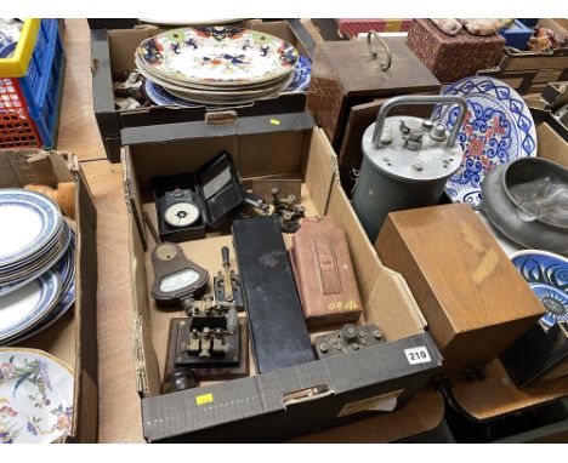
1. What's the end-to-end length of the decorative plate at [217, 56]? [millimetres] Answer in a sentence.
The longest visible dimension of the decorative plate at [217, 56] is 320 mm.
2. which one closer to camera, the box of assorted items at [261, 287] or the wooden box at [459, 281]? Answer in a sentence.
Looking at the box of assorted items at [261, 287] and the wooden box at [459, 281], the camera sits closer to the wooden box.
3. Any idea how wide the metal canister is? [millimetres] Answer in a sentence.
The span of the metal canister from edge to edge is 139 mm.
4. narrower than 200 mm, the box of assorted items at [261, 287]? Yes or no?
no
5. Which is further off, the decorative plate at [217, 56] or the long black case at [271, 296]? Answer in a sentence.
Of the decorative plate at [217, 56] and the long black case at [271, 296], the more distant from the viewpoint is the decorative plate.
